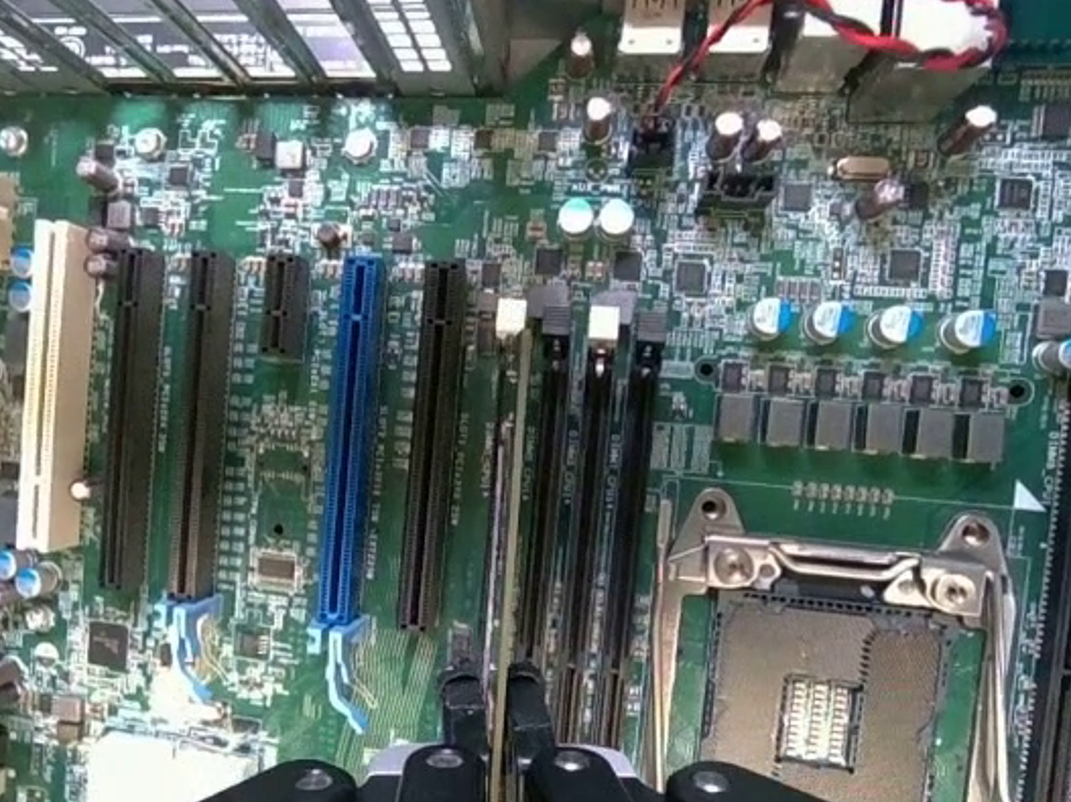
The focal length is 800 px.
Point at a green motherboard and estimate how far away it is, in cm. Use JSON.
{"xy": [901, 445], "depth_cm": 17.4}
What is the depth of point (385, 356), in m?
0.202
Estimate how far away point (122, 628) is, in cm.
21.8
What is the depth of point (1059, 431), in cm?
17.3
